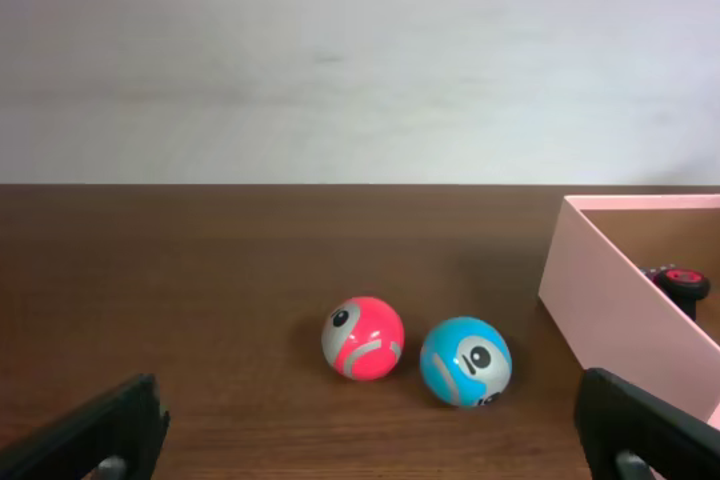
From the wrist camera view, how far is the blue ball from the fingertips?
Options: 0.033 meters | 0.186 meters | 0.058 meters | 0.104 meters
0.186 meters
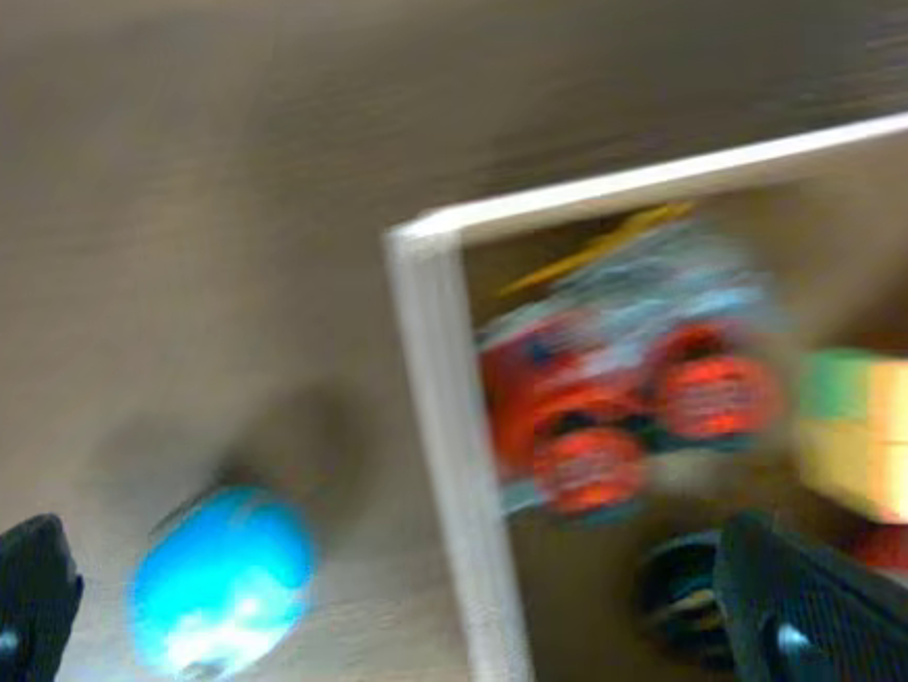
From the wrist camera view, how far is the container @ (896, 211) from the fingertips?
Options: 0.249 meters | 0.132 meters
0.249 meters
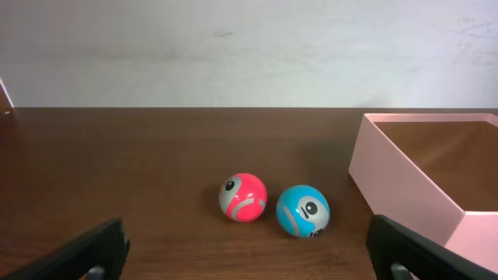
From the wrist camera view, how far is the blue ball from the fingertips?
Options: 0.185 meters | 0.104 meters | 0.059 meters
0.185 meters
